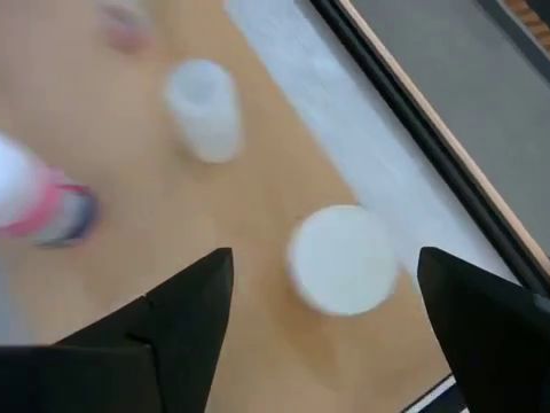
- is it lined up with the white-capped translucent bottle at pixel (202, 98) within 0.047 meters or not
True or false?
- false
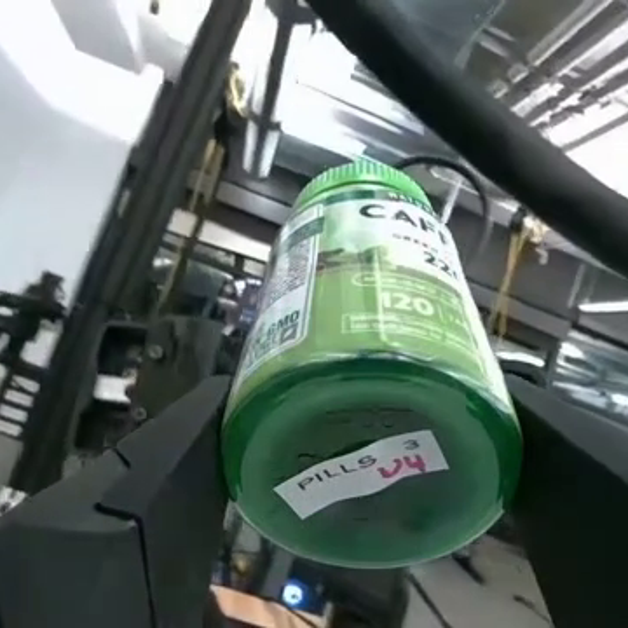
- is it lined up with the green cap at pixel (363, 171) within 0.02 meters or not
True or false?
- false
